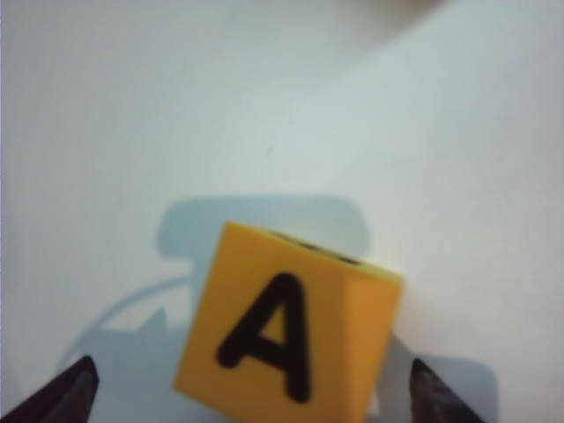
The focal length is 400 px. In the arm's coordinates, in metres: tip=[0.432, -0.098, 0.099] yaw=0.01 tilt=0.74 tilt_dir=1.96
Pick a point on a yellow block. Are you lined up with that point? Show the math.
Yellow block: at (286, 338)
Spot straight below the gripper: (257, 369)
Error right in the picture ≈ 0.008 m
Error up in the picture ≈ 0.007 m
Picture right, in the arm's axes = (cos(yaw), sin(yaw)) = (cos(0.01), sin(0.01)) = (1.000, 0.010)
Picture up, in the arm's axes = (-sin(yaw), cos(yaw)) = (-0.010, 1.000)
Move = error right × picture right + error up × picture up = 0.008 × (1.000, 0.010) + 0.007 × (-0.010, 1.000) = (0.008, 0.007) m
New position = tip + move = (0.432, -0.098) + (0.008, 0.007) = (0.440, -0.091) m
Distance to move = √(0.008² + 0.007²) = 0.011 m
Lined up (within 0.02 m)? 0.011 < 0.02, so yes
